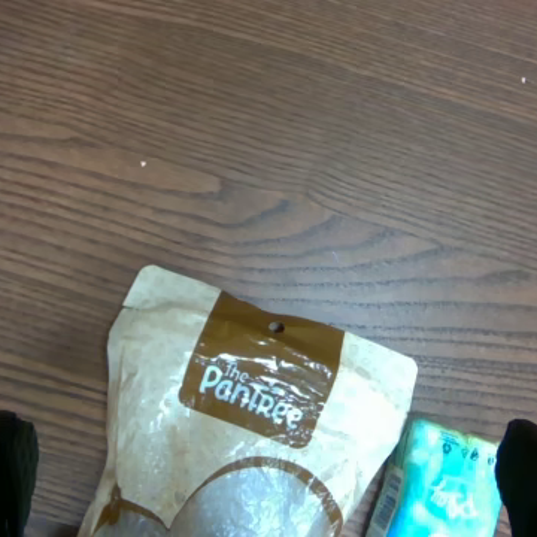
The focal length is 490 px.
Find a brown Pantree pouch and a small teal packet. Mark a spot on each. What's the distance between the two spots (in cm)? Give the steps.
Brown Pantree pouch: at (258, 400), depth ~ 22.9 cm
Small teal packet: at (437, 501), depth ~ 22.9 cm
Difference in the image plane ~ 9.8 cm
Depth difference = 22.9 - 22.9 = 0.0 cm
Total distance = sqrt(difference in the image plane**2 + depth difference**2) = sqrt(9.8**2 + 0.0**2) = 9.8 cm
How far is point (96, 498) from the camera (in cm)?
22.5
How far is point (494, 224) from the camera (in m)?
0.285
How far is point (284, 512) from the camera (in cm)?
22.5
